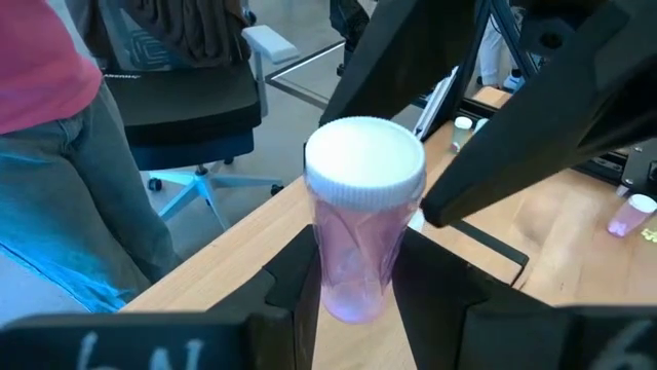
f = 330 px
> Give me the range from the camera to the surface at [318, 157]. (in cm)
About 7.0 centimeters
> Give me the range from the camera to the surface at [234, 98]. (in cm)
About 109.5 centimeters
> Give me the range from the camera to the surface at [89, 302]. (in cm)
About 91.7 centimeters
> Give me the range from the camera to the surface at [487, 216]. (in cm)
About 48.5 centimeters
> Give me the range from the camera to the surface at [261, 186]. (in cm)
About 167.2 centimeters
